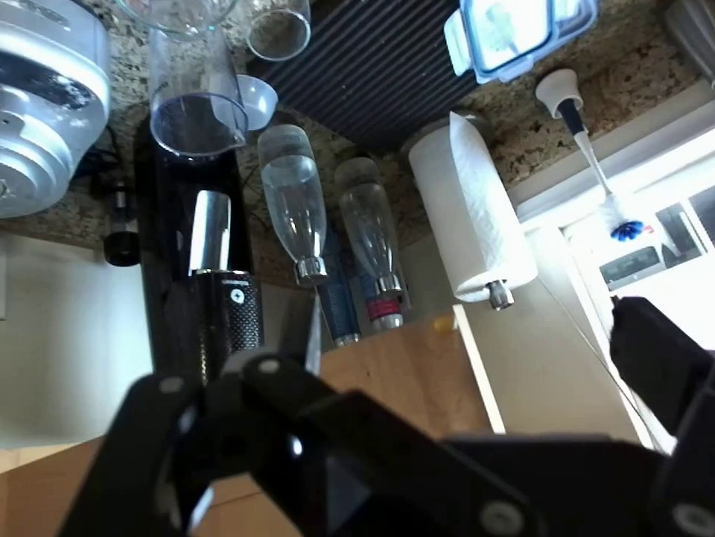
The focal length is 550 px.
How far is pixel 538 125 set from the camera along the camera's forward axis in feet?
3.45

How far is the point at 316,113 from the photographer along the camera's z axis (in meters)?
0.87

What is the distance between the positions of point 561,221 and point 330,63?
52.8 cm

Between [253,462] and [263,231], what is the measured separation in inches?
42.69

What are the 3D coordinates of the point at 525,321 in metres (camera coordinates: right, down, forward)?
(0.306, 0.096, 0.990)

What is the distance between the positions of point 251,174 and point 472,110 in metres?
0.42

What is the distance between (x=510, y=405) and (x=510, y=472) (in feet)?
3.14

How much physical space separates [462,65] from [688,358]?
770mm

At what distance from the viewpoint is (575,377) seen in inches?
36.19

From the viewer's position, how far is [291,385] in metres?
0.11

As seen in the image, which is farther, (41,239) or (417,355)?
(41,239)

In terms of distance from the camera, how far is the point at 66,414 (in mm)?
761

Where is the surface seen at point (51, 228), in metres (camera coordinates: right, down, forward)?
(-0.465, -0.061, 0.842)

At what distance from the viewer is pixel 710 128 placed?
85.7 centimetres

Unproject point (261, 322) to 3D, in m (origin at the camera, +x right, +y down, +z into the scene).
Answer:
(-0.122, 0.069, 0.697)

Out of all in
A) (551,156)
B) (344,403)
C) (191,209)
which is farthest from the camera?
(551,156)

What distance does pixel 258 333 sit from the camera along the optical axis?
68.6 cm

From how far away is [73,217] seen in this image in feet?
2.87

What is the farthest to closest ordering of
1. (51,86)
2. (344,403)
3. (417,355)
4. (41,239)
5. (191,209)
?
1. (41,239)
2. (191,209)
3. (51,86)
4. (417,355)
5. (344,403)

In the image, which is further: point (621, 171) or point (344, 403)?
point (621, 171)

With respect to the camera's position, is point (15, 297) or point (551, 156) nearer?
point (15, 297)

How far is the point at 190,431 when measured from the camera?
9.9 cm

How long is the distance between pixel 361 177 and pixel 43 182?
1.730 feet
